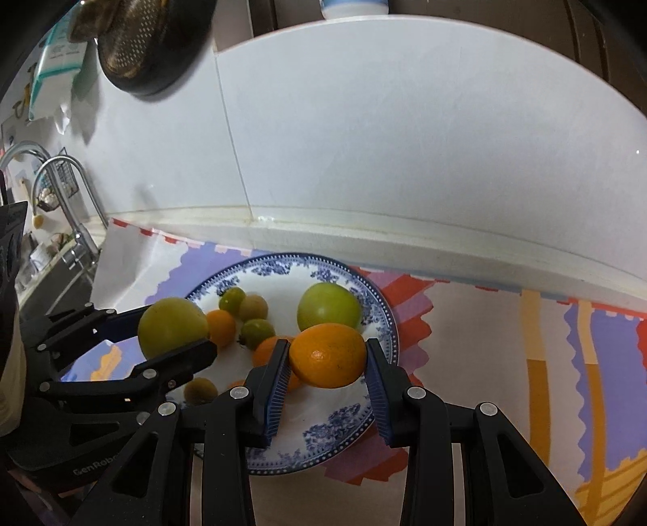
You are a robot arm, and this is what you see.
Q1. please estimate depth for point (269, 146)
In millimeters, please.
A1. 212 mm.

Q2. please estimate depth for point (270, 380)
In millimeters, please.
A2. 86 mm.

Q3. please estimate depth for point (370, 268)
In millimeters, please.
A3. 250 mm.

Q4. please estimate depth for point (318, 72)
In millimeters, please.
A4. 149 mm.

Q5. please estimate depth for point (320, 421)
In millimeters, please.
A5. 147 mm.

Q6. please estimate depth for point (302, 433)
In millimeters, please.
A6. 141 mm.

